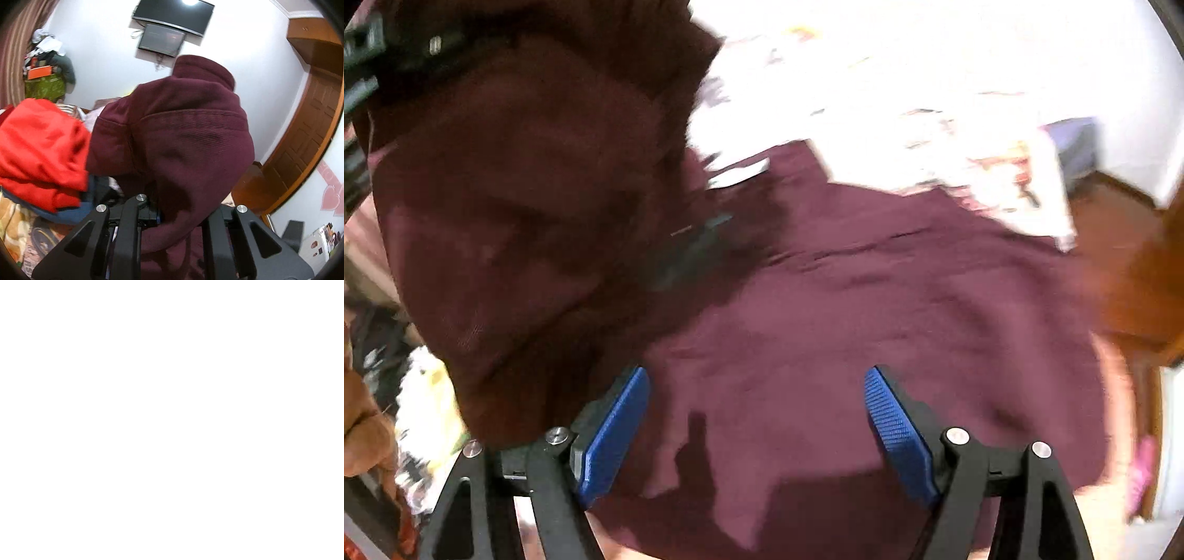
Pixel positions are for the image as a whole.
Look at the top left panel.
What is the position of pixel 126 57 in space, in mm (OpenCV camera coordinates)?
(-477, -829, 1108)

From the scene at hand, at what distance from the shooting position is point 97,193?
0.901 ft

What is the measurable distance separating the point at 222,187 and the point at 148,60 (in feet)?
4.526

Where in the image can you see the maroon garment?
[176,133]

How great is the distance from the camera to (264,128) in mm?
1613

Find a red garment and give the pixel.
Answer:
[41, 155]

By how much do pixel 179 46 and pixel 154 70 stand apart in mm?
351

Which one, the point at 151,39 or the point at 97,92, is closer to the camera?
the point at 151,39

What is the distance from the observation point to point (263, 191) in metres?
1.369

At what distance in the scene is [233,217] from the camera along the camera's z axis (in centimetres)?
6.5

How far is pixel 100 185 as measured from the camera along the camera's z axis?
30.3 centimetres

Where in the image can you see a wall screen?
[172, 19]

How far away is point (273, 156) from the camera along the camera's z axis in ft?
5.480

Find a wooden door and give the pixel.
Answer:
[301, 133]

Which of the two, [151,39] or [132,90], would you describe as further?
[132,90]

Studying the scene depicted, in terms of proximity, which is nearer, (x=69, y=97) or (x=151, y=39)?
(x=151, y=39)

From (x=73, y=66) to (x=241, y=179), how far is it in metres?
2.499

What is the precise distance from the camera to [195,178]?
62 mm

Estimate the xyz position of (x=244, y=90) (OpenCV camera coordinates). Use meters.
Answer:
(0.855, -0.568, 1.333)

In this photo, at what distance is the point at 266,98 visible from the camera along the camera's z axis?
4.515 ft

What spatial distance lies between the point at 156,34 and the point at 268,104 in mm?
1616
